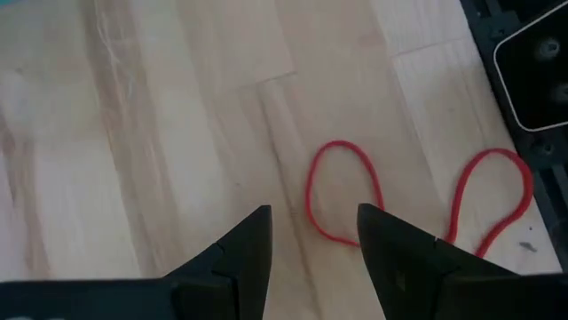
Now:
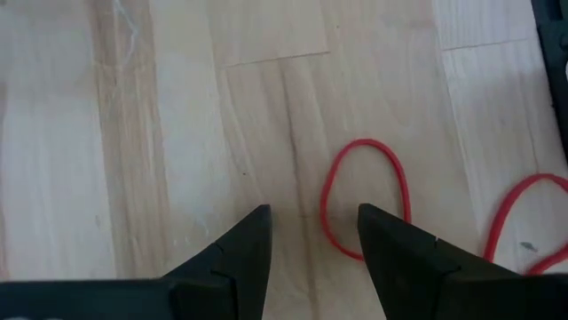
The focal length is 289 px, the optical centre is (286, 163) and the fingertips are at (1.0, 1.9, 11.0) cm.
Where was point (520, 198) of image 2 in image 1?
[474, 172]
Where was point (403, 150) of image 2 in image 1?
[369, 146]
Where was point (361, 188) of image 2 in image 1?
[339, 183]
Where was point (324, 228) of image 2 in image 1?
[311, 220]
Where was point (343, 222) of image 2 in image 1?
[327, 213]
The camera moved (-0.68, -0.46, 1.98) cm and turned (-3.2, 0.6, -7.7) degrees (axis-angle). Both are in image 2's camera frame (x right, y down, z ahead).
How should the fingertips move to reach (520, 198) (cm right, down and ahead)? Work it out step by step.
Match in image 1: (474, 172)
Lens distortion: small
Corrected for the turn = (474, 172) rotated by (3.2, -0.6, 7.7) degrees = (467, 181)
Parallax in x = 467 − 520 = -53 px
Pixels from centre = 467 − 286 = 181 px
Depth = (focal length × move right − pixels from centre × move ahead) ÷ parallax = (289 × (-0.68) − 181 × 1.98) ÷ (-53) = (-196.52 − 358.38) ÷ (-53) = -554.9 ÷ (-53) = 10.5 cm
Right of the camera = (x − centre x) × depth ÷ focal length = (520 − 286) × 10.5 ÷ 289 = 8.5 cm
Down from the camera = (y − centre y) × depth ÷ focal length = (198 − 163) × 10.5 ÷ 289 = 1.3 cm
From the fingertips = (right, down, depth) − fingertips = (8.5, 1.3, 10.5) − (1.0, 1.9, 11.0) = (7.5, -0.6, -0.5) cm
Would closing now pinch that exact spot? no
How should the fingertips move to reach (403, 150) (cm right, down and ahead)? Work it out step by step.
Match in image 1: (369, 146)
Lens distortion: small
Corrected for the turn = (369, 146) rotated by (3.2, -0.6, 7.7) degrees = (369, 141)
Parallax in x = 369 − 403 = -34 px
Pixels from centre = 369 − 286 = 83 px
Depth = (focal length × move right − pixels from centre × move ahead) ÷ parallax = (289 × (-0.68) − 83 × 1.98) ÷ (-34) = (-196.52 − 164.34) ÷ (-34) = -360.86 ÷ (-34) = 10.6 cm
Right of the camera = (x − centre x) × depth ÷ focal length = (403 − 286) × 10.6 ÷ 289 = 4.3 cm
Down from the camera = (y − centre y) × depth ÷ focal length = (150 − 163) × 10.6 ÷ 289 = -0.5 cm
From the fingertips = (right, down, depth) − fingertips = (4.3, -0.5, 10.6) − (1.0, 1.9, 11.0) = (3.3, -2.4, -0.4) cm
Would closing now pinch that exact spot? no
